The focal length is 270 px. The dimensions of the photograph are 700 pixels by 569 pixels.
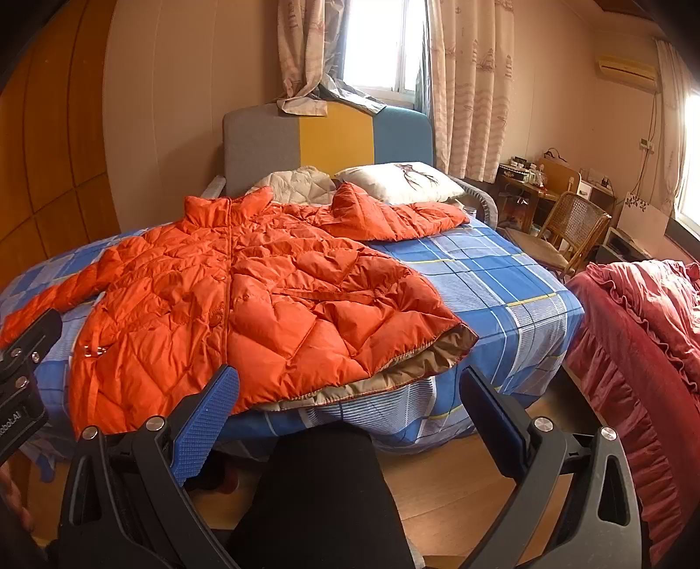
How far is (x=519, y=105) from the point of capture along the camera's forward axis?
1403mm

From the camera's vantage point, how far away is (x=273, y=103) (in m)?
1.048

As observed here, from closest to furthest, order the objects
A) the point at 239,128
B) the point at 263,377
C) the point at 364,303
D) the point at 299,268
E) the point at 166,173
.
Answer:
1. the point at 263,377
2. the point at 364,303
3. the point at 299,268
4. the point at 239,128
5. the point at 166,173

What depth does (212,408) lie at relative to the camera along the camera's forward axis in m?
0.087

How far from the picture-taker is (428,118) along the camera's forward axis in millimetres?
1272

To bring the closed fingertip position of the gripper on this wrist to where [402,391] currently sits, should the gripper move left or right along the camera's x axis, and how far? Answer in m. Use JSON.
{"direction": "right", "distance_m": 0.057}

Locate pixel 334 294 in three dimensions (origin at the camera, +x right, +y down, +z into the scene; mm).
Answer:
(-19, 2, 323)

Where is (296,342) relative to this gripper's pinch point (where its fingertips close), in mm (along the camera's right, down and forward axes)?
(-51, 8, 115)

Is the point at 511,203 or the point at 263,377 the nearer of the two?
the point at 263,377

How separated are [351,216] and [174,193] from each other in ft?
4.785

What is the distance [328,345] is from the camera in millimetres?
241

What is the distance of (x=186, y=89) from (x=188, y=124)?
0.751 ft

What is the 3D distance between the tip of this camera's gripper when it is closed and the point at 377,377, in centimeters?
12.9

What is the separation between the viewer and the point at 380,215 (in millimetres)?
553

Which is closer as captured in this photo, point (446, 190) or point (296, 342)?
point (296, 342)

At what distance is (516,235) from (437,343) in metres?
1.243

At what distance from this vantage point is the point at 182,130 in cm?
113.3

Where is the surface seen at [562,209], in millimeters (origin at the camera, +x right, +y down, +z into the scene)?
(1164, -462, 1098)

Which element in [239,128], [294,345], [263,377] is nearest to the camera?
[263,377]

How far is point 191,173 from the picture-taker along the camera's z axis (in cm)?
130.0

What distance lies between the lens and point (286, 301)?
299mm

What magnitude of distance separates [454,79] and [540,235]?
1036 mm

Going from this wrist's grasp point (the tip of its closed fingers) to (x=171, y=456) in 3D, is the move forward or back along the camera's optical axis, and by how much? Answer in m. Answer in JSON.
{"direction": "back", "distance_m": 0.071}

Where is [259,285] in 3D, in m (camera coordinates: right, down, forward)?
(-0.115, -0.010, 0.326)

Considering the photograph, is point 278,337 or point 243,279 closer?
point 278,337

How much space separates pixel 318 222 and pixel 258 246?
14.9 centimetres

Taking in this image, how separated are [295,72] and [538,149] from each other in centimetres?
199.2
